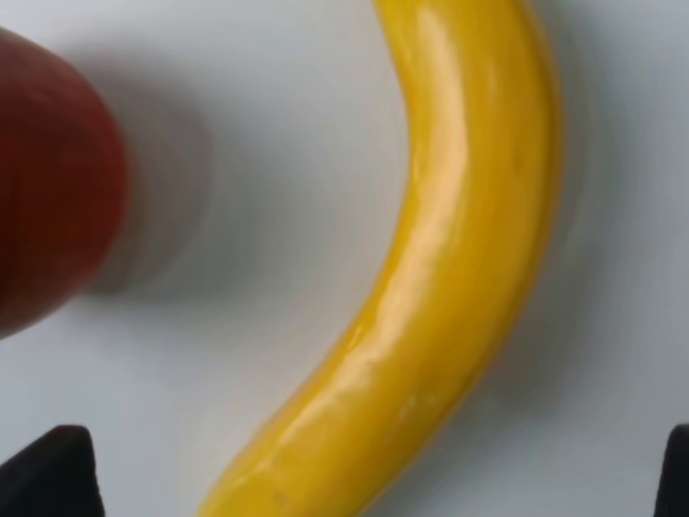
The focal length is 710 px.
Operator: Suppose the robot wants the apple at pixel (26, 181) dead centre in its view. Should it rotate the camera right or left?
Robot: left
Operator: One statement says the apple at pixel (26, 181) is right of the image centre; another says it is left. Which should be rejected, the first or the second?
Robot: the first
